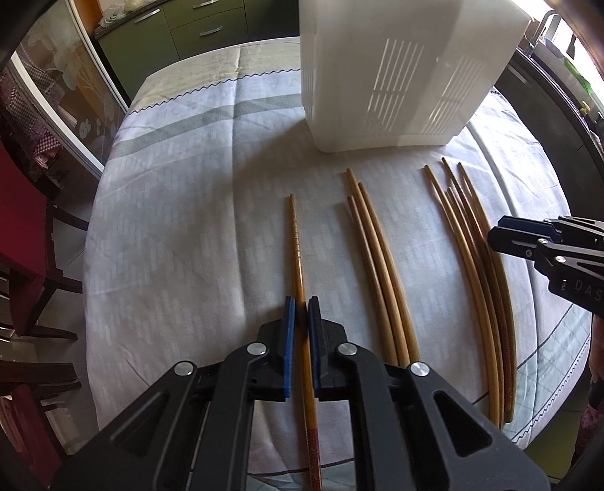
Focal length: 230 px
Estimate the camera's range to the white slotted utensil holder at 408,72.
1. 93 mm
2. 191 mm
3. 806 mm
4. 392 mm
1
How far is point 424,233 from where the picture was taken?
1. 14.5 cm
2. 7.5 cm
1
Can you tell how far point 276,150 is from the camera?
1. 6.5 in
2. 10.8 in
1
